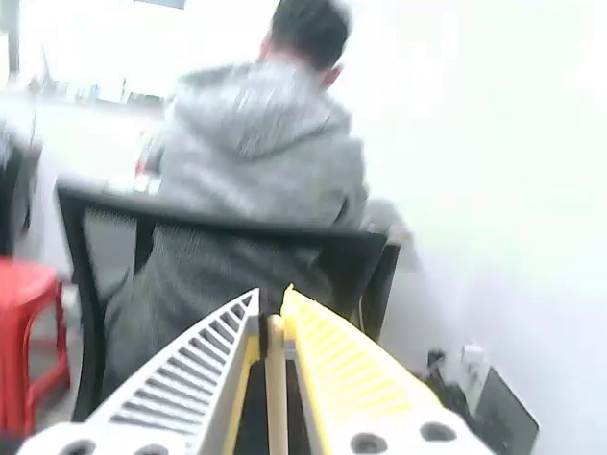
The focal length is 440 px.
Tell me the distance between the raised chopstick seen at <276, 381> and point <411, 320>. Answer in feet. No need to be exact. 6
Tell me the distance between point <292, 263> and point <31, 67>. Answer in feet. No need to be exact. 7
Tell me the distance between point <345, 398> and point <371, 92>. Answer in feet. No need to be exact. 6
How far is point <552, 322> from me, looking through this camera, in feet? No need to be exact. 4
Estimate how far from the lens point <411, 320> is. Answer in feet. No need to be exact. 6
Point <510, 419> farther than the raised chopstick seen at <276, 381> by, in feet? No need to be exact. 4
